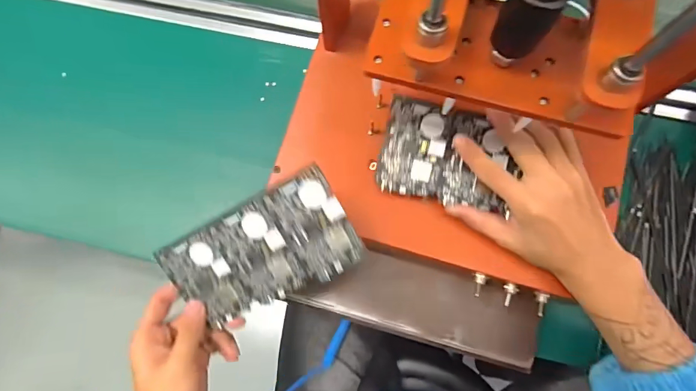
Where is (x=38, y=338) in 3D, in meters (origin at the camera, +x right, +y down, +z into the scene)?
(-0.975, 0.450, 1.253)

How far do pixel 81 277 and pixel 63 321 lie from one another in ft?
0.504

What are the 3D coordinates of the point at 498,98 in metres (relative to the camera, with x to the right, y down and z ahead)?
(0.099, -0.064, 0.263)

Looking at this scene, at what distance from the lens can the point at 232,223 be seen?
0.323m

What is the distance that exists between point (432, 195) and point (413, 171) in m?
0.027

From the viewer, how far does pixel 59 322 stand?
1.266 meters

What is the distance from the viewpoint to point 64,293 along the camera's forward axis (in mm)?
1250

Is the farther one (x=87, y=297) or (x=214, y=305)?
(x=87, y=297)

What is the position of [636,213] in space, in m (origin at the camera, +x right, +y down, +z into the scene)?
(0.319, 0.020, 0.441)

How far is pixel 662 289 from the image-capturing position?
0.421 meters

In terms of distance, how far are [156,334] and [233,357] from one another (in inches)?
2.69

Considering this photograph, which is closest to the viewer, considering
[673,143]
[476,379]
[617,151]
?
[617,151]

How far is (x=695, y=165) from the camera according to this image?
0.451 meters

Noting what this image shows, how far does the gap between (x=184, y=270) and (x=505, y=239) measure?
0.273 metres

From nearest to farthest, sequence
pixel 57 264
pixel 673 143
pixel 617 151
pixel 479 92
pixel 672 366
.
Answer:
pixel 479 92 → pixel 672 366 → pixel 617 151 → pixel 673 143 → pixel 57 264

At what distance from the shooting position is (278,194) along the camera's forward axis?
1.021 feet

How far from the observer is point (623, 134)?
9.92 inches

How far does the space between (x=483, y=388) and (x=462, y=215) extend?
363mm

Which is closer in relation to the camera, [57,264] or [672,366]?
[672,366]

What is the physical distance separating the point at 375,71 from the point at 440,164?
118 millimetres

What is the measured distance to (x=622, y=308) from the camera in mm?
309

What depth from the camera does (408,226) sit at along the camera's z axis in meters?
0.364

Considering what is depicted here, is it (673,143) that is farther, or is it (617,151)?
(673,143)
